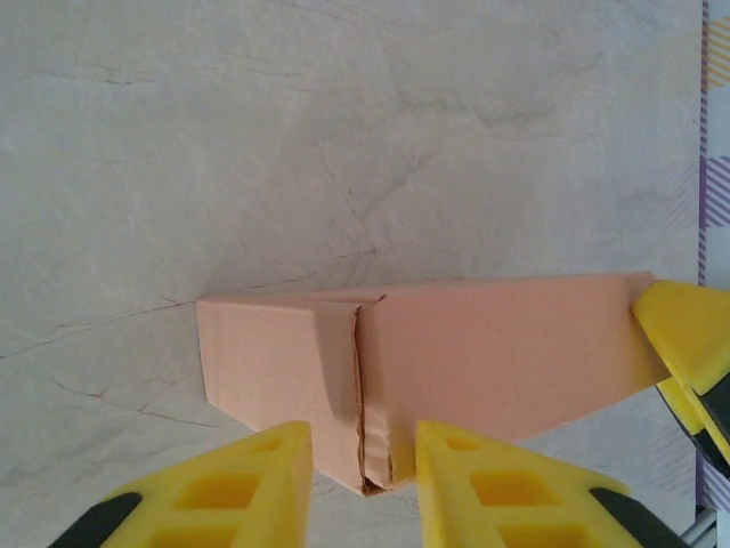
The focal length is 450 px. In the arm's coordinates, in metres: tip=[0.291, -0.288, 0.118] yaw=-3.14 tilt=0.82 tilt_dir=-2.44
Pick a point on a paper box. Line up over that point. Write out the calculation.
Paper box: pixel (508, 360)
Spot straight below the gripper: (350, 440)
Error right in the image: about 0.048 m
Error up in the image: about 0.013 m
Image right, in the arm's axes = (cos(yaw), sin(yaw)) = (cos(-3.14), sin(-3.14)) = (-1.000, -0.002)
Image up, in the arm's axes = (-sin(yaw), cos(yaw)) = (0.002, -1.000)
Move = error right * image right + error up * image up = 0.048 * (-1.000, -0.002) + 0.013 * (0.002, -1.000) = (-0.048, -0.013) m
Target = tip + move = (0.291, -0.288) + (-0.048, -0.013) = (0.243, -0.301) m
Length of the move = sqrt((-0.048)^2 + (-0.013)^2) = 0.050 m
Lined up to begin with (within 0.02 m)? 0.050 >= 0.02, so no
